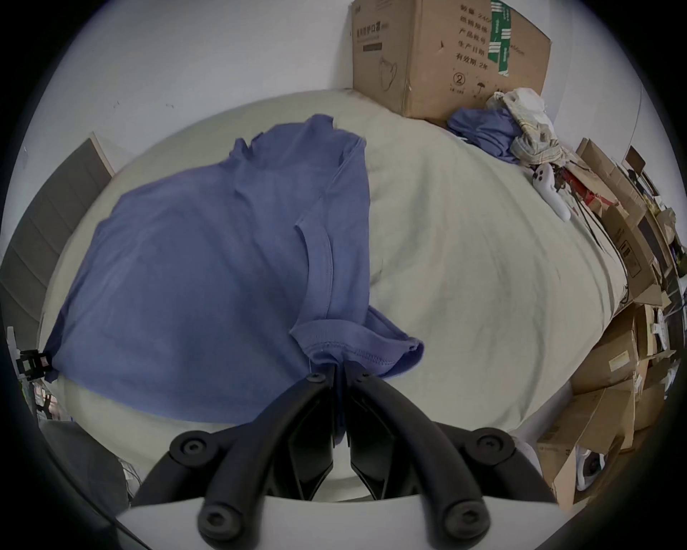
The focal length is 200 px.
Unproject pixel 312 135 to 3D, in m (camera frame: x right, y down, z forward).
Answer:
(-0.047, -0.211, 0.258)

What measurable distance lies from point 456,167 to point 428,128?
196mm

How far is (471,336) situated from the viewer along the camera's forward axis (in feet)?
0.423

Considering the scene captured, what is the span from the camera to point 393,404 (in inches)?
2.54

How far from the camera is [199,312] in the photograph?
0.466 ft

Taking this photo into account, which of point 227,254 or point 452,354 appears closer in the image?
point 452,354

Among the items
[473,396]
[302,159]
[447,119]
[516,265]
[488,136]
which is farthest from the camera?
[447,119]

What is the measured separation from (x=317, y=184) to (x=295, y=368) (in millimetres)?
178

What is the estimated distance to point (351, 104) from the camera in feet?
1.535

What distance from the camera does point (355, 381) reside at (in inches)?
3.15

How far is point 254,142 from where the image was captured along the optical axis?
10.52 inches

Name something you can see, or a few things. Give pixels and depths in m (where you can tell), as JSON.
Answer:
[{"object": "shirt", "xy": [194, 269], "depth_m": 0.161}, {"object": "white controller", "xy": [550, 189]}]

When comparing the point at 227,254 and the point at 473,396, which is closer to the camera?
the point at 473,396

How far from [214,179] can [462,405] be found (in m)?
0.364

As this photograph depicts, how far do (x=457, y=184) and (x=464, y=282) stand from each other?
157mm

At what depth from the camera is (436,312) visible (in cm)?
14.1

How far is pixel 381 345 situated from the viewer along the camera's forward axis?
0.382ft

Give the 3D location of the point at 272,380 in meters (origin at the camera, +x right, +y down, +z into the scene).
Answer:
(-0.048, 0.071, 0.121)
